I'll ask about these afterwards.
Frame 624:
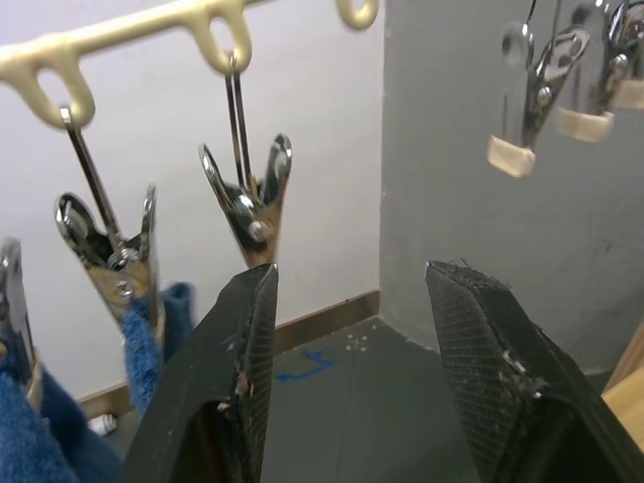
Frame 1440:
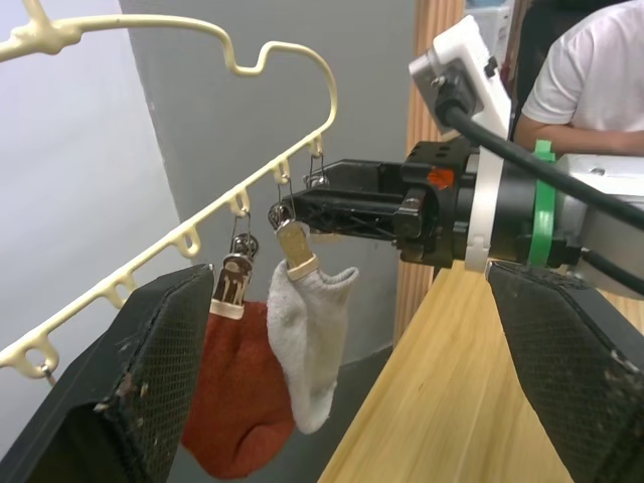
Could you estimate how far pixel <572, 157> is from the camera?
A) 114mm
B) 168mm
B)

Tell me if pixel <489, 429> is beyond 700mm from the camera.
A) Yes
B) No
B)

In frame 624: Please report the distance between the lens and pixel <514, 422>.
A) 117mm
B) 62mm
B)

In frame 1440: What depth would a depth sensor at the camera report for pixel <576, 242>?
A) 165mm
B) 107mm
A)

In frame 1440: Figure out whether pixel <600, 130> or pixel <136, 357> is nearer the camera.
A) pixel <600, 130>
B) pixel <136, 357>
B)

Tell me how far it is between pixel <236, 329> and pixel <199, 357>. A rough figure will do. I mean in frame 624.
8mm.

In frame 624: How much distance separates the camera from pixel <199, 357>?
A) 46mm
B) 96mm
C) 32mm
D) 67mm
D)

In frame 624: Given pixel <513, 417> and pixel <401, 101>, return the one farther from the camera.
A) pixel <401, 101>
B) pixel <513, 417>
A)

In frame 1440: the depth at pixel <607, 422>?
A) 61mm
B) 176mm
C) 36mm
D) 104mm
A)

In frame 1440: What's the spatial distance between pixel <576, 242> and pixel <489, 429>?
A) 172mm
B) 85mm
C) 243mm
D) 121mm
C)

